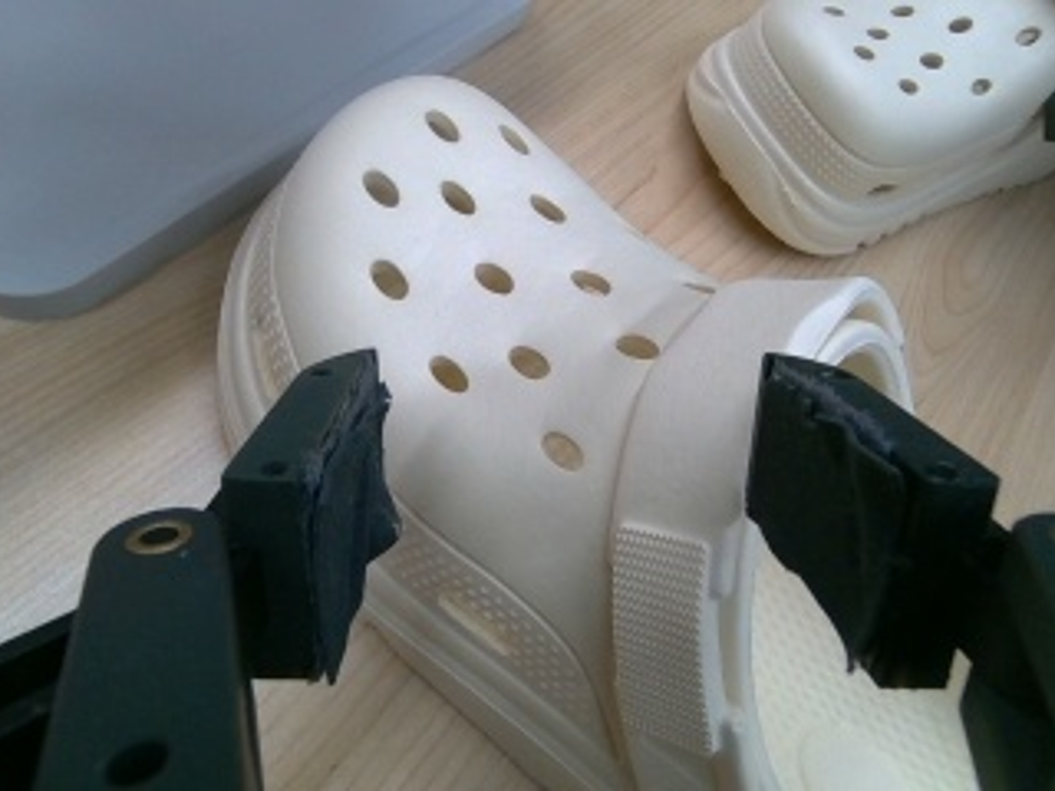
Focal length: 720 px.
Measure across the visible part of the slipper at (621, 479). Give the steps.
True span ≈ 11.2 cm
Edges: (496, 740), (715, 286)
Span in the image = sqrt((715 - 496)^2 + (740 - 286)^2) = 504 px
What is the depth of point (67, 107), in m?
0.20
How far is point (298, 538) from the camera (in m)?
0.07
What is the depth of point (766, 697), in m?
0.20
